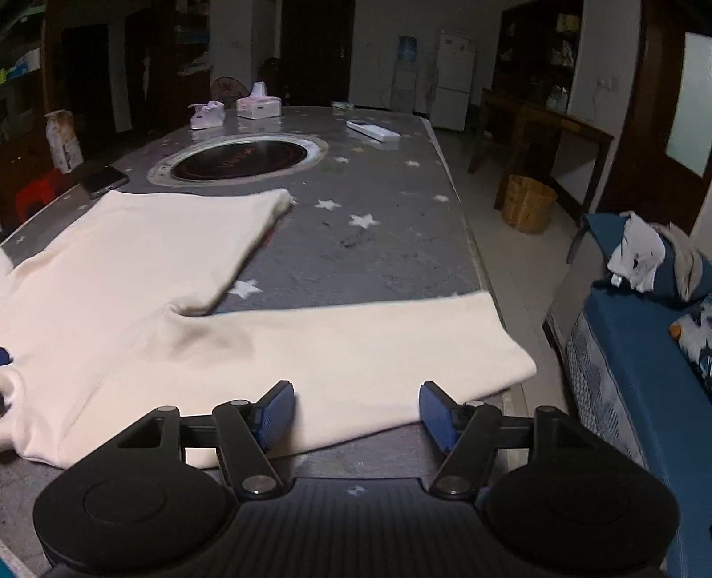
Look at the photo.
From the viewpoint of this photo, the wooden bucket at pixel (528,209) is 173 cm away.
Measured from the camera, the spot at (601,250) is 79 cm away.
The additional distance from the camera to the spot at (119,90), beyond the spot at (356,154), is 246 cm.
